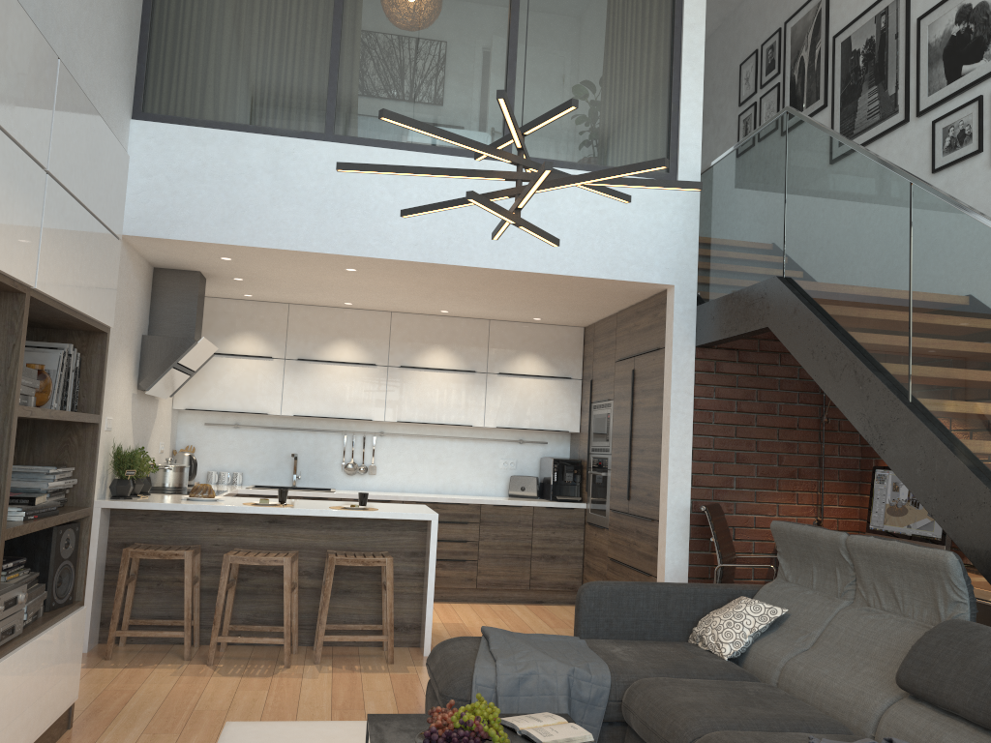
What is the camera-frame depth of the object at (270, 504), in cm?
526.1
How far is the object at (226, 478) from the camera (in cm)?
726.3
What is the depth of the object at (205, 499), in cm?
536.1
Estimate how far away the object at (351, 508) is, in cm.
532.2
